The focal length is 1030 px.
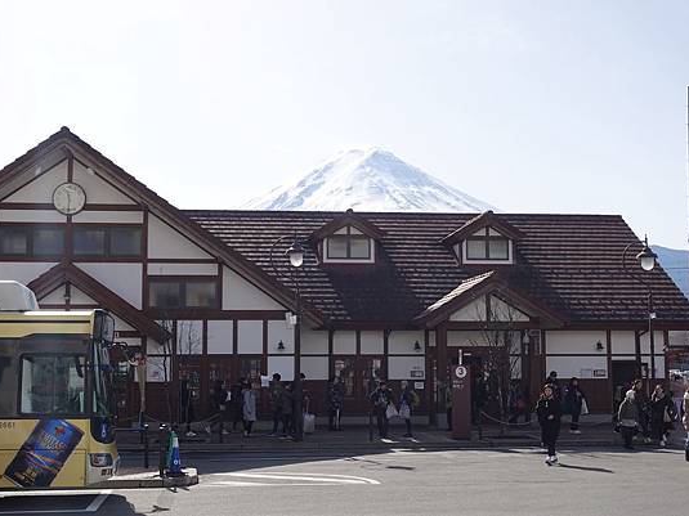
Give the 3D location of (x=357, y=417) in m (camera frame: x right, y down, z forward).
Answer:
(0.40, 4.95, 31.89)

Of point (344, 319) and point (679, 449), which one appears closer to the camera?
point (679, 449)

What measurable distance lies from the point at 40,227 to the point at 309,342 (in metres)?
8.89

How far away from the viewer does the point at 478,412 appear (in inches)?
1151

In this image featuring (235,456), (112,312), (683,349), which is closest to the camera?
(235,456)

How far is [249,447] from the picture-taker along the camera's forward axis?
82.7ft

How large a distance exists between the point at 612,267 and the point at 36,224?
19486 millimetres

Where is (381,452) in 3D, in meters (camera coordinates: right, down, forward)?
(0.88, 4.59, 24.27)

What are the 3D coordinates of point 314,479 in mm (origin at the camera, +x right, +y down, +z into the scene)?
(-528, 3945, 18310)

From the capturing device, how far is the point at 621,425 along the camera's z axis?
81.8 ft

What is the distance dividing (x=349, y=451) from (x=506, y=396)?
7161mm

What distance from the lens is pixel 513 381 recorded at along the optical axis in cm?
3186

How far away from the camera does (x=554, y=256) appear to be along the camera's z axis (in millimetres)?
36480

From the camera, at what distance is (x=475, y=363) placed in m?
32.6

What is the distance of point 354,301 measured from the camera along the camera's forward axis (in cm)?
3288

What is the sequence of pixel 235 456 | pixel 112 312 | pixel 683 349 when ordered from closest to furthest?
pixel 235 456, pixel 112 312, pixel 683 349

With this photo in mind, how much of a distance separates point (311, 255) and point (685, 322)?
498 inches

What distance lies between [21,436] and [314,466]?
7.01 metres

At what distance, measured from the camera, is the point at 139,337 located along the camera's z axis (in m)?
29.6

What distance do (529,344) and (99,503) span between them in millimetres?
18869

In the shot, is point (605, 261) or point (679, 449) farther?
point (605, 261)

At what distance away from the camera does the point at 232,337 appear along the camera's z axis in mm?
31028

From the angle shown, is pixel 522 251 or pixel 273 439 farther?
pixel 522 251
